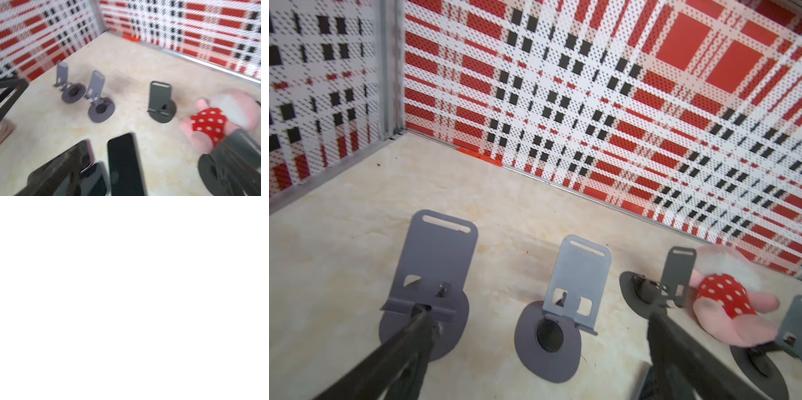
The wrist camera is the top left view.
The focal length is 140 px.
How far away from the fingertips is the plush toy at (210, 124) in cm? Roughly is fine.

25 centimetres.

